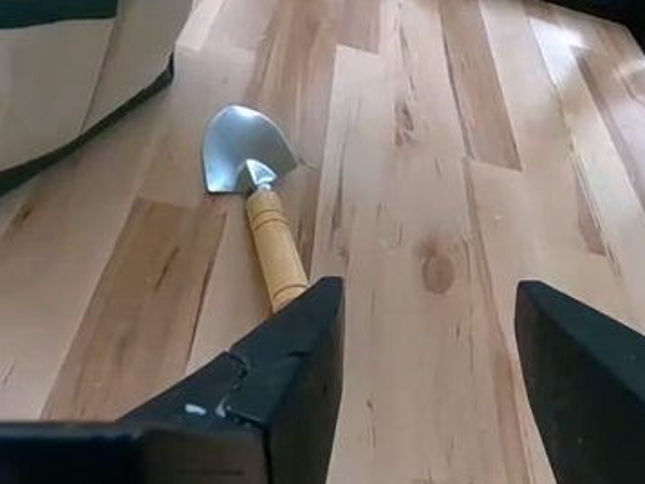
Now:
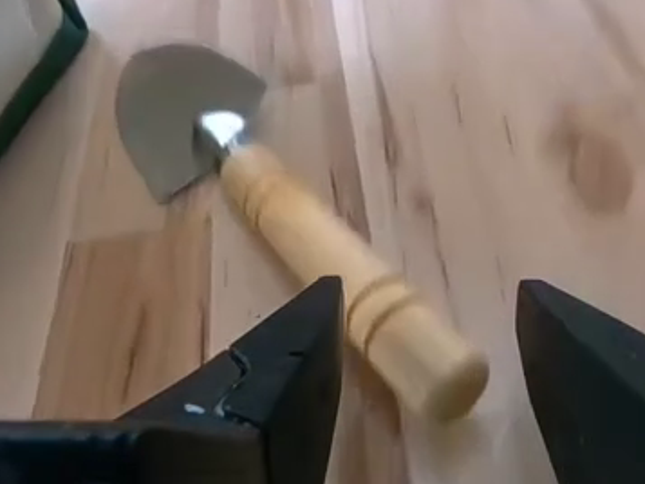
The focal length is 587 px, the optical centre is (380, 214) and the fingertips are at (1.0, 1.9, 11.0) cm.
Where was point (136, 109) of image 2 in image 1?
[218, 139]
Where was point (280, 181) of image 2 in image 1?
[279, 216]
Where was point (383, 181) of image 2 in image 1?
[327, 235]
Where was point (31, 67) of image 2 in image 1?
[146, 85]
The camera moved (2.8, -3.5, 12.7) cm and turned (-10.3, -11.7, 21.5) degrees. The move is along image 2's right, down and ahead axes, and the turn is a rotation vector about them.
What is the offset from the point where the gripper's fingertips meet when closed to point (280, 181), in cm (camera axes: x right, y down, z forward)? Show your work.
In image 1: (279, 216)
Lens distortion: small
Corrected for the turn = (279, 216) rotated by (10.3, 11.7, -21.5) degrees = (385, 127)
Shift in x = 385 - 280 = 105 px
Pixels from centre = 385 - 380 = 5 px
Depth = (focal length * move right - pixels from centre * move ahead) / shift = (587 * 2.8 - 5 * 12.7) / 105 = (1643.6 - 63.5) / 105 = 1580.1 / 105 = 15.0 cm
Right of the camera = (x - centre x) * depth / focal length = (280 - 380) * 15.0 / 587 = -2.6 cm
Down from the camera = (y - centre y) * depth / focal length = (181 - 214) * 15.0 / 587 = -0.8 cm
Offset = (right, down, depth) - fingertips = (-2.6, -0.8, 15.0) - (1.0, 1.9, 11.0) = (-3.6, -2.7, 4.0) cm
If I closed now, would that point be between the fingertips? no
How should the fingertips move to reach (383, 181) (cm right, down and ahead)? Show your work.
In image 1: (327, 235)
Lens distortion: small
Corrected for the turn = (327, 235) rotated by (10.3, 11.7, -21.5) degrees = (437, 127)
Shift in x = 437 - 383 = 54 px
Pixels from centre = 437 - 380 = 57 px
Depth = (focal length * move right - pixels from centre * move ahead) / shift = (587 * 2.8 - 57 * 12.7) / 54 = (1643.6 - 723.9) / 54 = 919.7 / 54 = 17.0 cm
Right of the camera = (x - centre x) * depth / focal length = (383 - 380) * 17.0 / 587 = 0.1 cm
Down from the camera = (y - centre y) * depth / focal length = (181 - 214) * 17.0 / 587 = -1.0 cm
Offset = (right, down, depth) - fingertips = (0.1, -1.0, 17.0) - (1.0, 1.9, 11.0) = (-0.9, -2.9, 6.0) cm
If I closed now, would that point be between the fingertips? no
